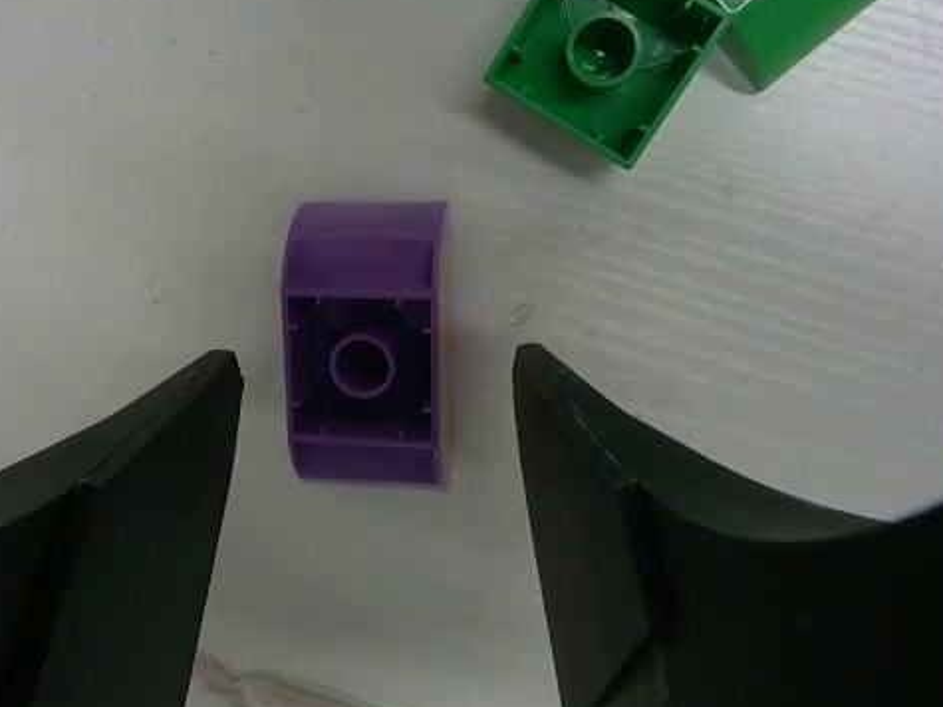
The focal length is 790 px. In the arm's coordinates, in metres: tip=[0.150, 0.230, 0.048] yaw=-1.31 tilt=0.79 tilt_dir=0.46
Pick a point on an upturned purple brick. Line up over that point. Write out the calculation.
Upturned purple brick: at (364, 342)
Going straight down, the gripper lands at: (381, 357)
Offset right in the image ~ -0.005 m
Offset up in the image ~ 0.001 m
Image right, in the arm's axes = (cos(yaw), sin(yaw)) = (cos(-1.31), sin(-1.31)) = (0.258, -0.966)
Image up, in the arm's axes = (-sin(yaw), cos(yaw)) = (0.966, 0.258)
Move = offset right * image right + offset up * image up = -0.005 * (0.258, -0.966) + 0.001 * (0.966, 0.258) = (0.000, 0.005) m
New position = tip + move = (0.150, 0.230) + (0.000, 0.005) = (0.150, 0.235) m
Distance to move = sqrt(0.000**2 + 0.005**2) = 0.005 m
Lined up before moving (within 0.02 m)? 0.005 < 0.02, so yes
